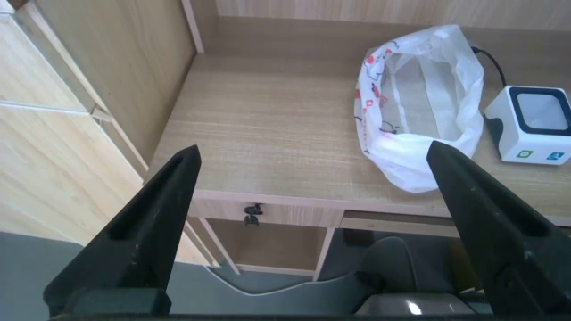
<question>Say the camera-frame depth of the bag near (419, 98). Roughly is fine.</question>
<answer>21 inches</answer>
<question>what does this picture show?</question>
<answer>a gripper's view of a wooden desk holding an open white plastic bag and a small white boxy device.</answer>
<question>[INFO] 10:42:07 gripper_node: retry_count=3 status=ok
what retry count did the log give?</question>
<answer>3</answer>
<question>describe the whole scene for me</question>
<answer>a light wood-grain desk is seen from above, with a white plastic bag that has red markings standing open on it and a small white device with a dark square rim to its right. below the desktop there's a drawer front and an open compartment, with a pale cable running across the grey floor. two black gripper fingers reach in from the bottom corners, and wooden panels stand on the left.</answer>
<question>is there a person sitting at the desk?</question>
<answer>no, nobody's there</answer>
